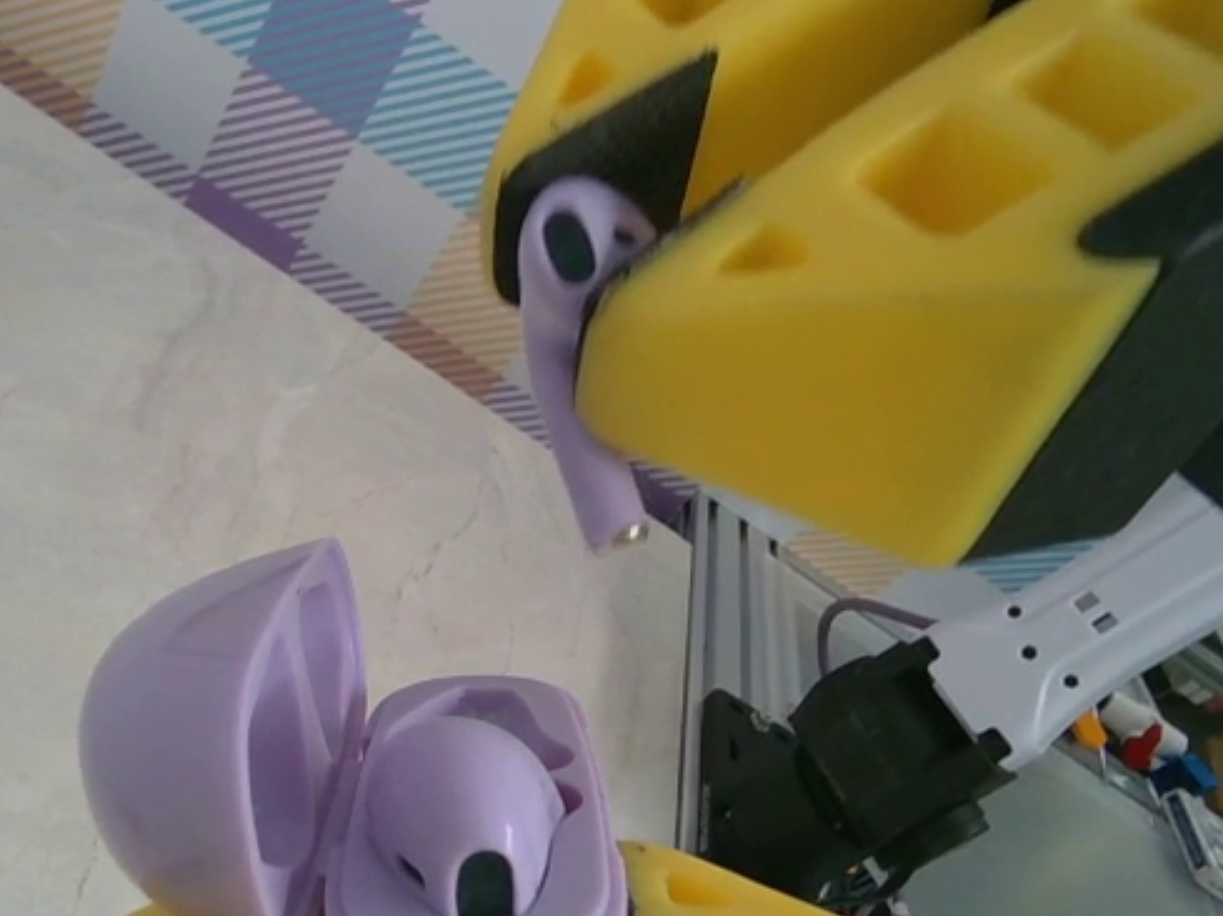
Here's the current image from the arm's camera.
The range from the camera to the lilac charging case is six centimetres.
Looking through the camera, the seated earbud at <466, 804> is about six centimetres away.
